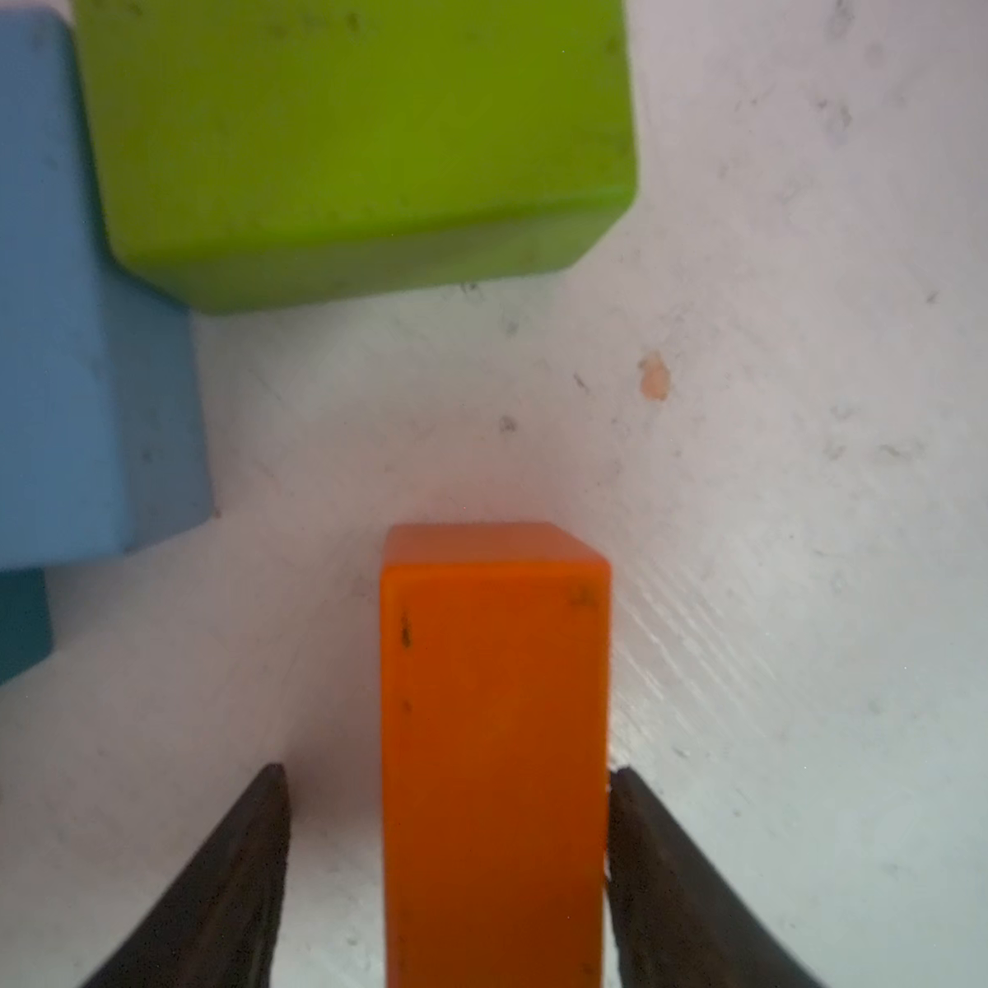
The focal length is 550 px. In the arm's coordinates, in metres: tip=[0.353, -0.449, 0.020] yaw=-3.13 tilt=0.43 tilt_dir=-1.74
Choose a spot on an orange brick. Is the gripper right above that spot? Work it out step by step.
Orange brick: pixel (491, 701)
Going straight down, the gripper lands at: (443, 796)
Gap right in the picture ~ 0.004 m
Gap up in the picture ~ 0.026 m
Picture right, in the arm's axes = (cos(yaw), sin(yaw)) = (cos(-3.13), sin(-3.13)) = (-1.000, -0.012)
Picture up, in the arm's axes = (-sin(yaw), cos(yaw)) = (0.012, -1.000)
Move = gap right * picture right + gap up * picture up = 0.004 * (-1.000, -0.012) + 0.026 * (0.012, -1.000) = (-0.004, -0.026) m
Target = tip + move = (0.353, -0.449) + (-0.004, -0.026) = (0.349, -0.475) m
Length of the move = sqrt((-0.004)**2 + (-0.026)**2) = 0.026 m
Lined up (within 0.02 m)? 0.026 >= 0.02, so no
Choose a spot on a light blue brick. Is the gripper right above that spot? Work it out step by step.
Light blue brick: pixel (20, 355)
Going straight down, the gripper lands at: (443, 796)
Gap right in the picture ~ -0.049 m
Gap up in the picture ~ 0.066 m
Picture right, in the arm's axes = (cos(yaw), sin(yaw)) = (cos(-3.13), sin(-3.13)) = (-1.000, -0.012)
Picture up, in the arm's axes = (-sin(yaw), cos(yaw)) = (0.012, -1.000)
Move = gap right * picture right + gap up * picture up = -0.049 * (-1.000, -0.012) + 0.066 * (0.012, -1.000) = (0.050, -0.065) m
Target = tip + move = (0.353, -0.449) + (0.050, -0.065) = (0.403, -0.514) m
Length of the move = sqrt(0.050**2 + (-0.065)**2) = 0.082 m
Lined up (within 0.02 m)? 0.082 >= 0.02, so no
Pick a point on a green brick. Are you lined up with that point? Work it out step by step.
Green brick: pixel (343, 149)
Going straight down, the gripper lands at: (443, 796)
Gap right in the picture ~ -0.013 m
Gap up in the picture ~ 0.087 m
Picture right, in the arm's axes = (cos(yaw), sin(yaw)) = (cos(-3.13), sin(-3.13)) = (-1.000, -0.012)
Picture up, in the arm's axes = (-sin(yaw), cos(yaw)) = (0.012, -1.000)
Move = gap right * picture right + gap up * picture up = -0.013 * (-1.000, -0.012) + 0.087 * (0.012, -1.000) = (0.014, -0.087) m
Target = tip + move = (0.353, -0.449) + (0.014, -0.087) = (0.367, -0.536) m
Length of the move = sqrt(0.014**2 + (-0.087)**2) = 0.088 m
Lined up (within 0.02 m)? 0.088 >= 0.02, so no
